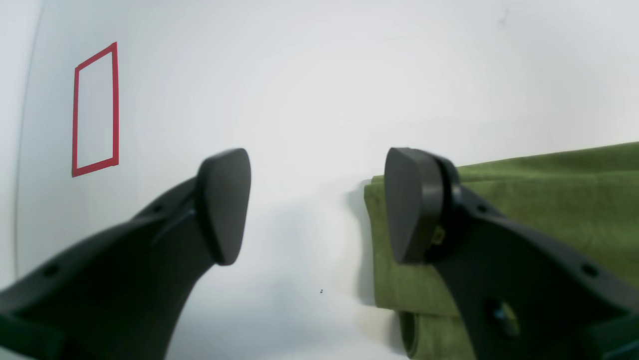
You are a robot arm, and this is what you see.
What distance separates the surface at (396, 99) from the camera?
approx. 214 millimetres
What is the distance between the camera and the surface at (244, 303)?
approx. 233 millimetres
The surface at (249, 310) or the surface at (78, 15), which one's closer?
the surface at (249, 310)
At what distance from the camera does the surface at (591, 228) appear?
approx. 146 millimetres
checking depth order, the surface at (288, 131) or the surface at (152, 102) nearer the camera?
the surface at (288, 131)
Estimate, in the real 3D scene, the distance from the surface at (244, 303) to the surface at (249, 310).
approx. 7 millimetres
